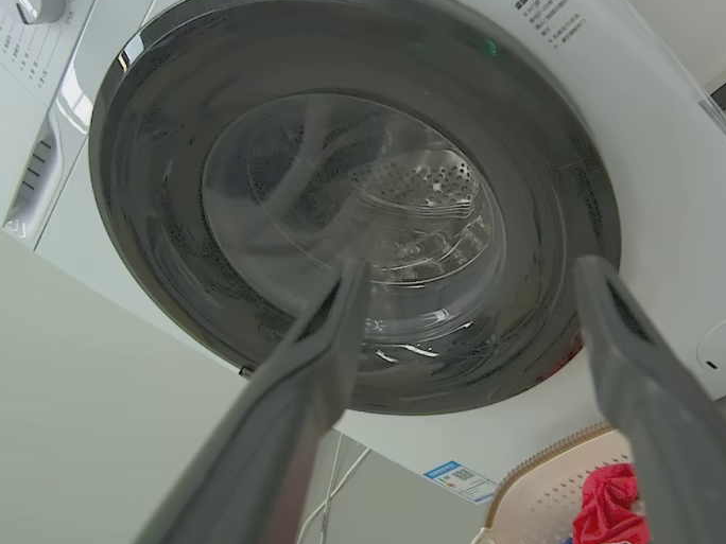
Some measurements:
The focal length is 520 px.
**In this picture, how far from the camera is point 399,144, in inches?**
Looks like 18.9 inches.

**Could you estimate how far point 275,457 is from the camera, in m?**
0.074 metres or so.

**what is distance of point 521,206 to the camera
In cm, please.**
42.6 centimetres, roughly.

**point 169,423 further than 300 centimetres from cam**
No

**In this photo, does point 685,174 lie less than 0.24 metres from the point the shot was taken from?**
No

